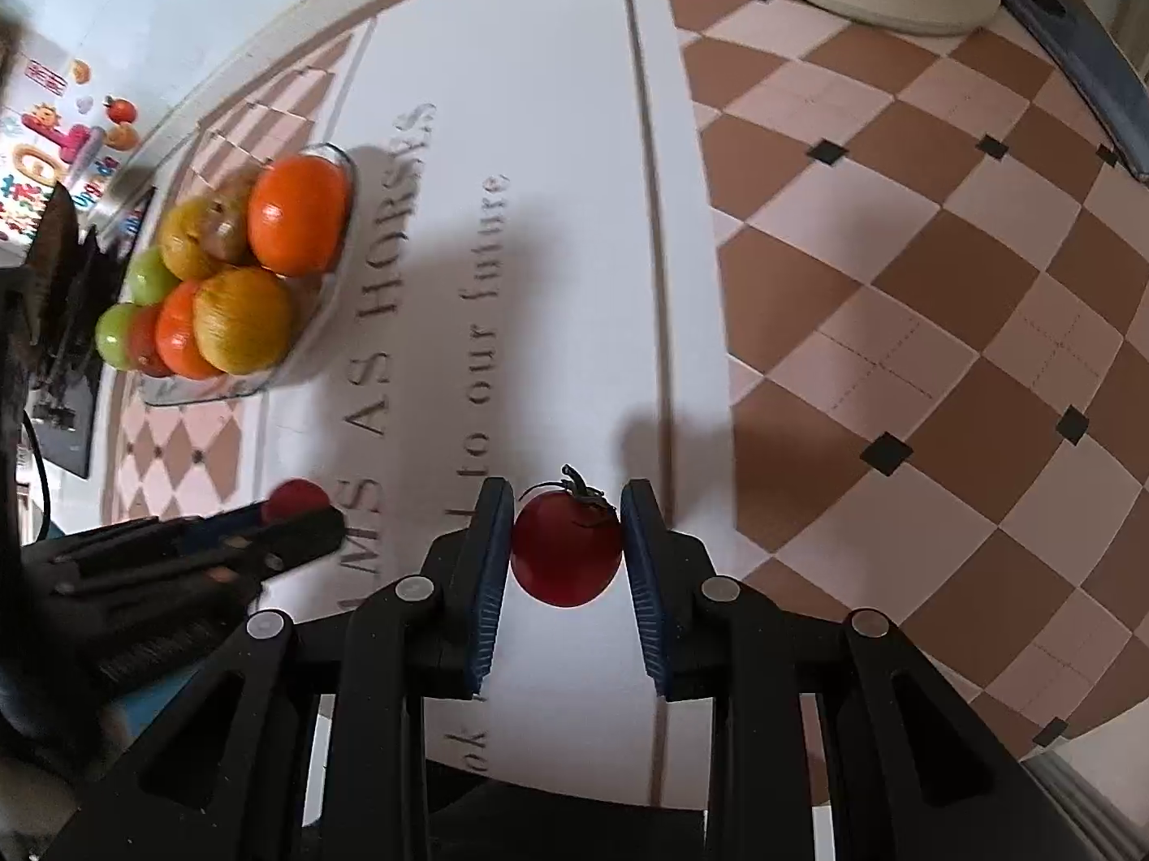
With the gripper opened to 0.5 inches, will the stemmed red fruit at <566, 541> fit between the fingers?
(A) No
(B) Yes
=> (A)
